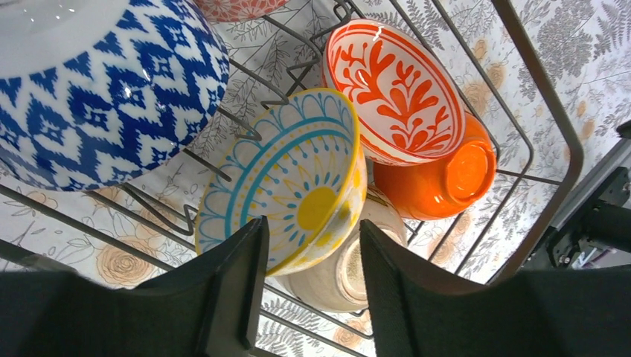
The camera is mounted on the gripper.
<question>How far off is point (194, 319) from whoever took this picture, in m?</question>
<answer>approximately 0.061 m</answer>
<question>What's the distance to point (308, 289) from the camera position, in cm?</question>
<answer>approximately 22.7 cm</answer>
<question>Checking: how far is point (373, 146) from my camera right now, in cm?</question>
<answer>approximately 20.3 cm</answer>
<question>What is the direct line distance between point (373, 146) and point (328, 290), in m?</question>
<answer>approximately 0.103 m</answer>
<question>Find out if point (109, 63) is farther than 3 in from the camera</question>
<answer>yes</answer>
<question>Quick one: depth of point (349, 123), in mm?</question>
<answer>approximately 172 mm</answer>
